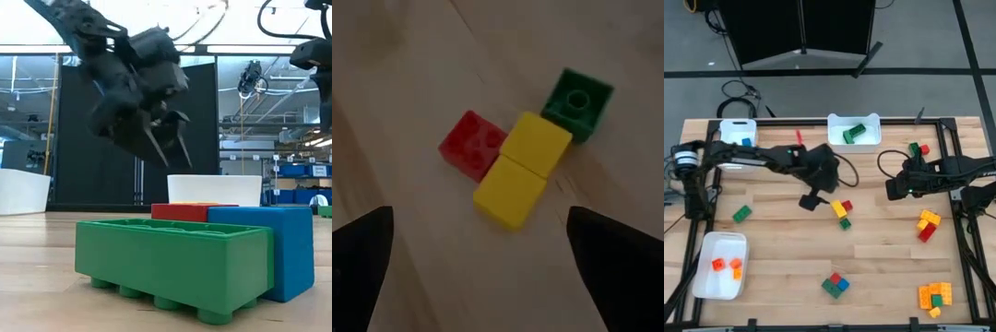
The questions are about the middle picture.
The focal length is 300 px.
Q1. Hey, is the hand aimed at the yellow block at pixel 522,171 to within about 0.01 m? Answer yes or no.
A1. no

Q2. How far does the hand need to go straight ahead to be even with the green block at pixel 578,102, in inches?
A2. 3.5 in

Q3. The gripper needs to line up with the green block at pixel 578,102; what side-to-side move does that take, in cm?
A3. right 6.2 cm

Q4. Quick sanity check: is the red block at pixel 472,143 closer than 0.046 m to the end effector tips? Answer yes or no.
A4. no

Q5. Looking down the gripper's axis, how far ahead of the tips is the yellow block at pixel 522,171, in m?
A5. 0.055 m

